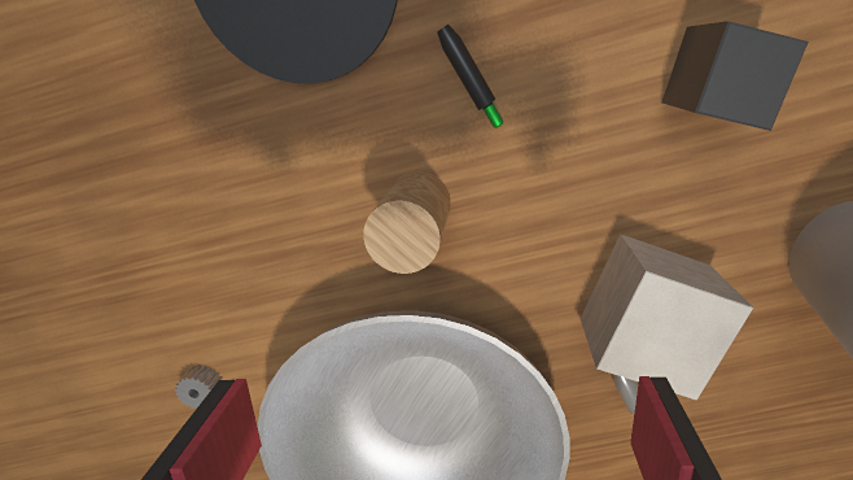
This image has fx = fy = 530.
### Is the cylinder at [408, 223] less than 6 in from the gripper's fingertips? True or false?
true

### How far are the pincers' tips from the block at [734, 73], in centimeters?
~16.5 cm

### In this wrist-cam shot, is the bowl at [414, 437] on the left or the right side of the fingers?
left

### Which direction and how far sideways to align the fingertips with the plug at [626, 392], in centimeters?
8.9 cm right

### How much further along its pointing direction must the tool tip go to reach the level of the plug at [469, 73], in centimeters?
~14.8 cm

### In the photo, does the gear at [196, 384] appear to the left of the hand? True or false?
true

